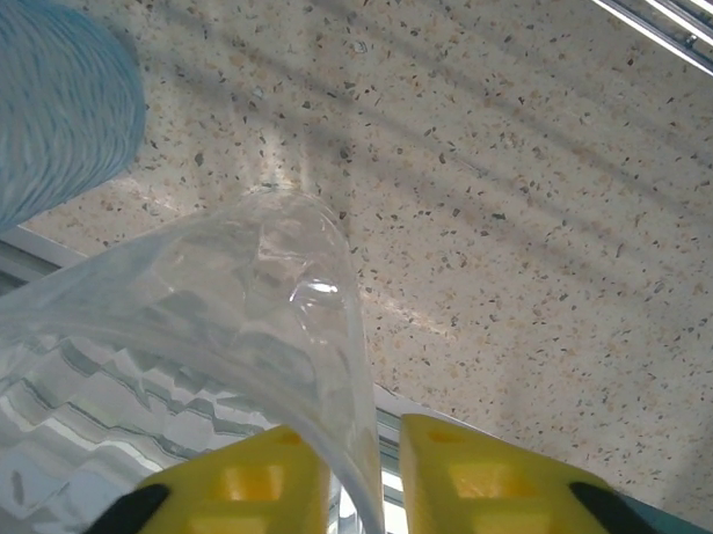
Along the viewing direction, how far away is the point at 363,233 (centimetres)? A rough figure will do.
19 centimetres
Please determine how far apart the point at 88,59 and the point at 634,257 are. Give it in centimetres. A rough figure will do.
22 centimetres
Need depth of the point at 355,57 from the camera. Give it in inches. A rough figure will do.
7 inches
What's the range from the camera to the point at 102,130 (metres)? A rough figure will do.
0.15 metres
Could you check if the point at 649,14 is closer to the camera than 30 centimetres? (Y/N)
Y
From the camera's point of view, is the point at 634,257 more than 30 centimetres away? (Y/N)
N
